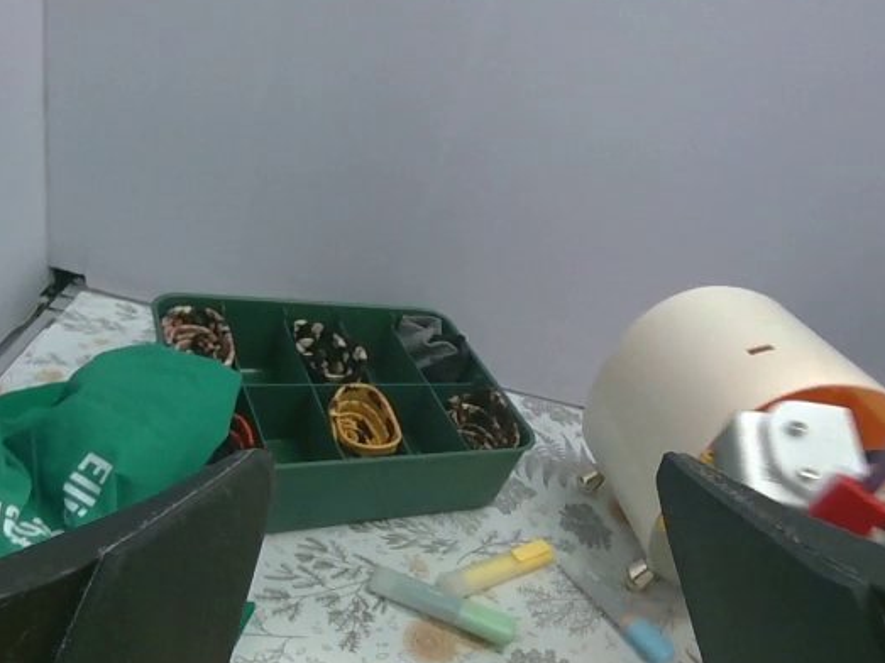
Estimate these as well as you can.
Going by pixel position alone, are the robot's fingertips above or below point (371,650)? The robot's fingertips appear above point (371,650) in the camera image.
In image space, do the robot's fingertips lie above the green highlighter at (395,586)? Yes.
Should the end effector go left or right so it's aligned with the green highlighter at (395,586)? The side of the gripper that the green highlighter at (395,586) is on is the left.
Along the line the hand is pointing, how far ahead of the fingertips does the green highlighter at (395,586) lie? Along the gripper's pointing direction, the green highlighter at (395,586) lies ahead of the fingertips by 12.8 centimetres.
